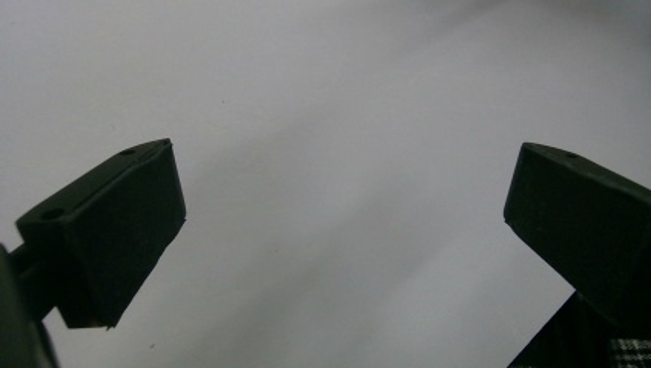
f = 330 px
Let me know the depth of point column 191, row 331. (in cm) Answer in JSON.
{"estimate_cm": 14.3}
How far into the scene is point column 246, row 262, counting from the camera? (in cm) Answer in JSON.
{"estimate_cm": 15.9}
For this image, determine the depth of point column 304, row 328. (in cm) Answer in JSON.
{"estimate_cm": 14.6}
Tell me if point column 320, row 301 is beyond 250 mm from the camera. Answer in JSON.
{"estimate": false}
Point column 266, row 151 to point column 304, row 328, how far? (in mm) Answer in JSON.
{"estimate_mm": 97}
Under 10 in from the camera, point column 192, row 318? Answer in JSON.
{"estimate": true}
